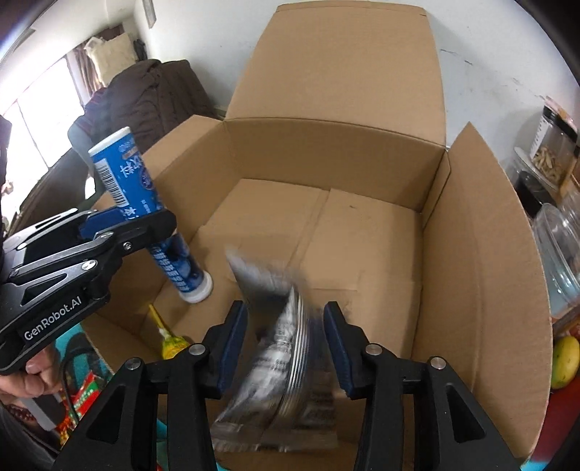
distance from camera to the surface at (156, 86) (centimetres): 44
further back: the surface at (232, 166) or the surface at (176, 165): surface at (232, 166)
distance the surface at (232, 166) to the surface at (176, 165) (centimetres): 9
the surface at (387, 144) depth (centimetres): 17
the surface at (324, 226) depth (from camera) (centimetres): 21
